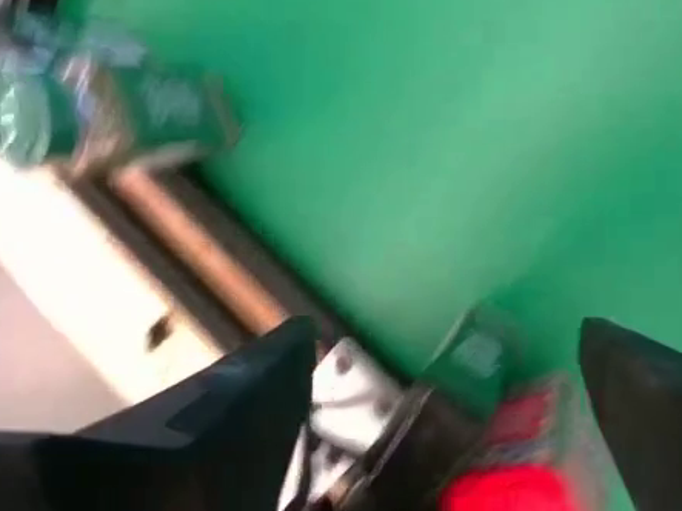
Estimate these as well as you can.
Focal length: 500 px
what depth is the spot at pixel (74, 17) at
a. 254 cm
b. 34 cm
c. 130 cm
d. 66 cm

b.

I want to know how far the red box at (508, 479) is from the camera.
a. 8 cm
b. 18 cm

b.

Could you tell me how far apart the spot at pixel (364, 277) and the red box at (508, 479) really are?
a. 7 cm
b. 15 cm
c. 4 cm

b.

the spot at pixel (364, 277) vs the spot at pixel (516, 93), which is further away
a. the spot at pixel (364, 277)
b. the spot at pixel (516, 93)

a.

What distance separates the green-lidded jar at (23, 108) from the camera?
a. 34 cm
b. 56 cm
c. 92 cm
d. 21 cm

d.

